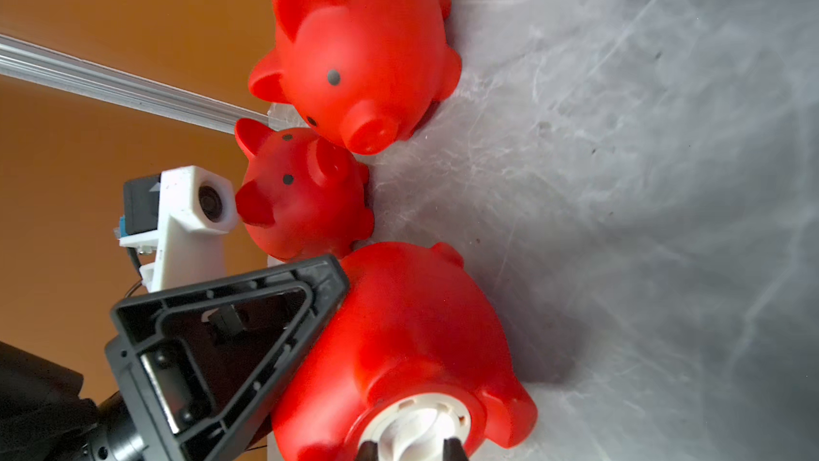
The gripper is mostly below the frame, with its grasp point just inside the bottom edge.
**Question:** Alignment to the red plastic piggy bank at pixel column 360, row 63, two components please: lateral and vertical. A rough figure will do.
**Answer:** Left 3cm and up 10cm

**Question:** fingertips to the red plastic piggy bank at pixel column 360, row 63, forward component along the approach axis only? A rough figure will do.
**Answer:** Roughly 13cm

